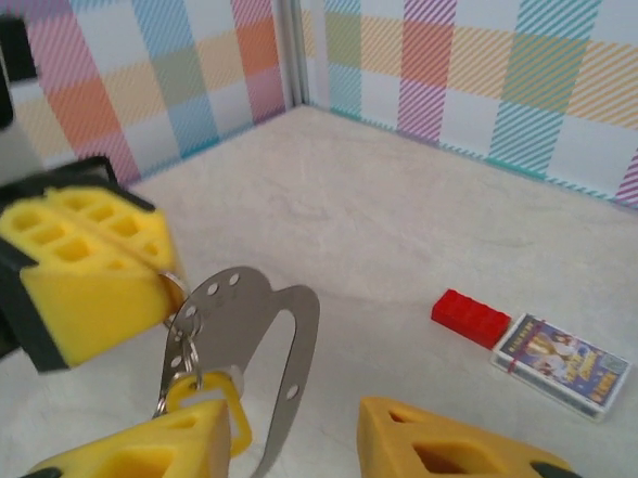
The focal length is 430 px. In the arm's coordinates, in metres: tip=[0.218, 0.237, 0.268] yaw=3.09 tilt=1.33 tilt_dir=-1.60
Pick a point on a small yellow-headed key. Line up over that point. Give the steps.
Small yellow-headed key: at (215, 380)
Going straight down, the gripper lands: below the picture
Error right in the picture ≈ -0.025 m
Error up in the picture ≈ 0.026 m
Picture right, in the arm's axes = (cos(yaw), sin(yaw)) = (cos(3.09), sin(3.09)) = (-0.999, 0.052)
Picture up, in the arm's axes = (-sin(yaw), cos(yaw)) = (-0.052, -0.999)
Move = error right × picture right + error up × picture up = -0.025 × (-0.999, 0.052) + 0.026 × (-0.052, -0.999) = (0.024, -0.027) m
Goal = tip + move = (0.218, 0.237) + (0.024, -0.027) = (0.242, 0.210) m
Distance to move = √(0.024² + (-0.027)²) = 0.036 m
Already lined up (within 0.02 m)? 0.036 ≥ 0.02, so no
